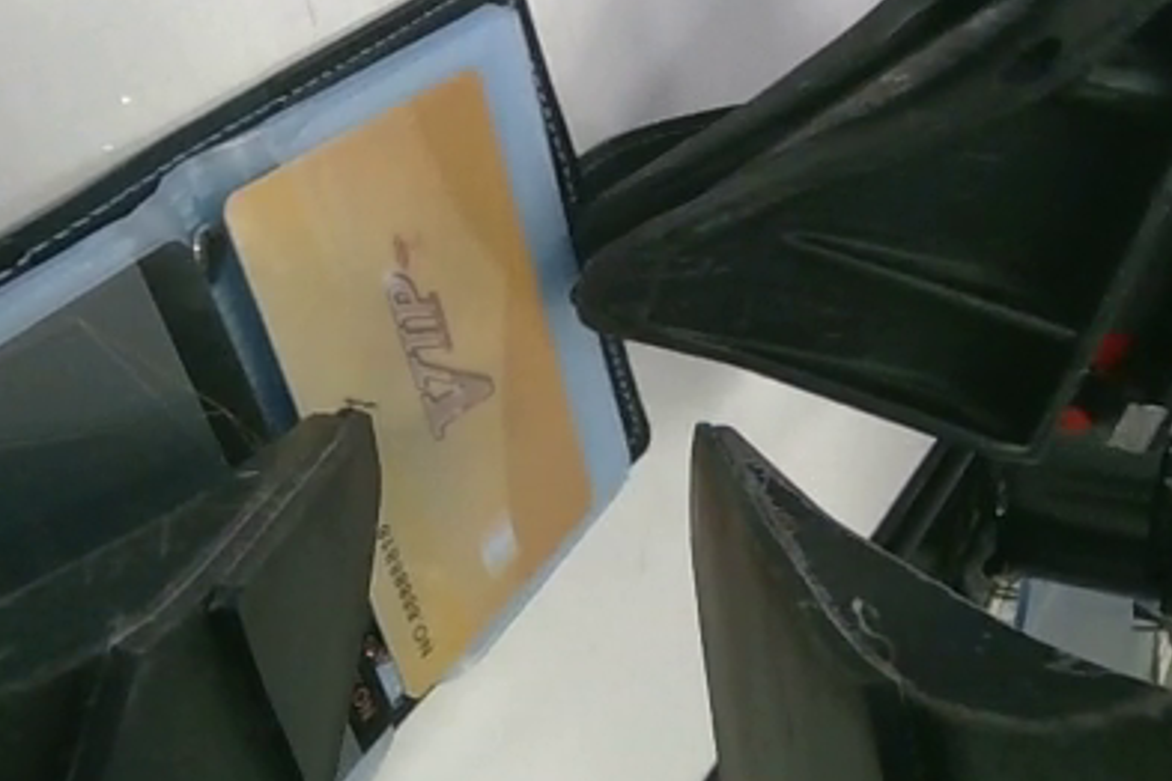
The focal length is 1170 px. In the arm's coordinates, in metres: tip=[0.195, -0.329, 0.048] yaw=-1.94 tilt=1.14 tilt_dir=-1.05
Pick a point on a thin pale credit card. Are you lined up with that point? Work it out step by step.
Thin pale credit card: at (380, 245)
Going straight down, the gripper lands at: (351, 405)
Error right in the image ≈ 0.006 m
Error up in the image ≈ 0.024 m
Image right, in the arm's axes = (cos(yaw), sin(yaw)) = (cos(-1.94), sin(-1.94)) = (-0.361, -0.933)
Image up, in the arm's axes = (-sin(yaw), cos(yaw)) = (0.933, -0.361)
Move = error right · image right + error up · image up = 0.006 · (-0.361, -0.933) + 0.024 · (0.933, -0.361) = (0.020, -0.014) m
New position = tip + move = (0.195, -0.329) + (0.020, -0.014) = (0.215, -0.343) m
Distance to move = √(0.020² + (-0.014)²) = 0.024 m
Lined up (within 0.02 m)? 0.024 ≥ 0.02, so no
